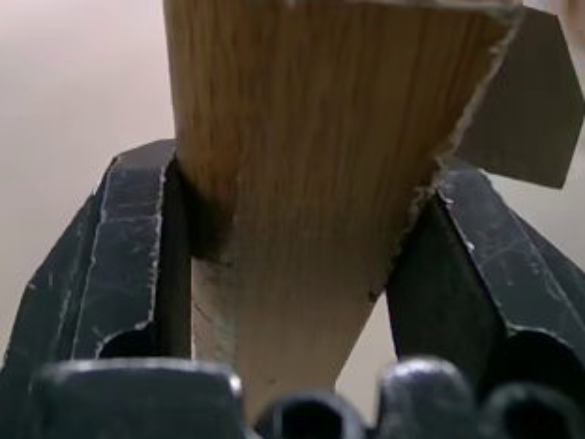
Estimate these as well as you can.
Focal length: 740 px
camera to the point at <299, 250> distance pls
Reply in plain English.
Its depth is about 8.8 cm.

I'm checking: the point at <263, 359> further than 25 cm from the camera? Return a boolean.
False

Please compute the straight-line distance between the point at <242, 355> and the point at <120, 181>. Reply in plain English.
Roughly 4.7 cm.

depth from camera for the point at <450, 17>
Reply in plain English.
I'd say 6.1 cm.

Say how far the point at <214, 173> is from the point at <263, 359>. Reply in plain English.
Close to 5.3 cm.

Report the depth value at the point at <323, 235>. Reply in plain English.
The point at <323, 235> sits about 8.5 cm away.

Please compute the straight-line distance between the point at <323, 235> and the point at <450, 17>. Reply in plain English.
Somewhere around 3.2 cm.

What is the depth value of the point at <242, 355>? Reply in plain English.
About 12.2 cm.

